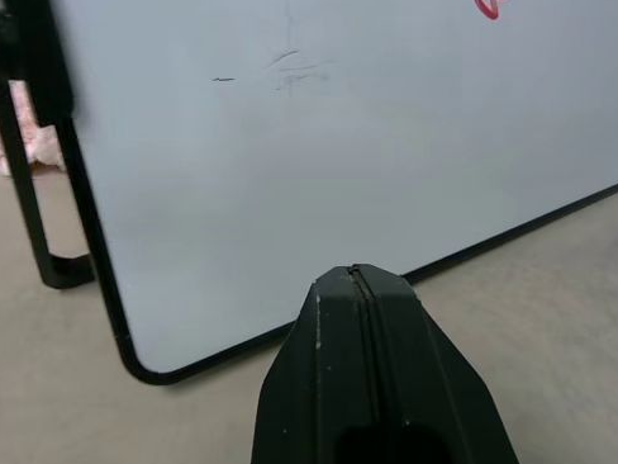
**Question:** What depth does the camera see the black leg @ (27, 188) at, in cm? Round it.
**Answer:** Roughly 15 cm.

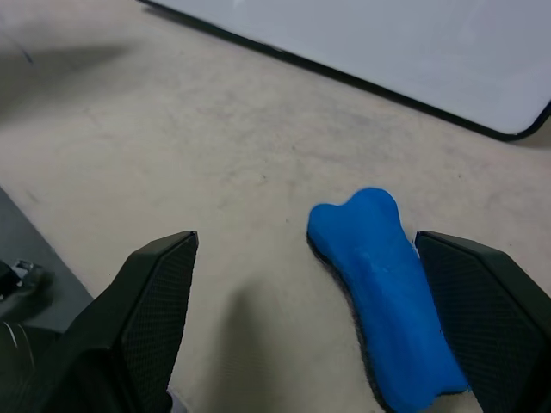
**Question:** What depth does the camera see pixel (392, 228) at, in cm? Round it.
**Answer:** Roughly 13 cm.

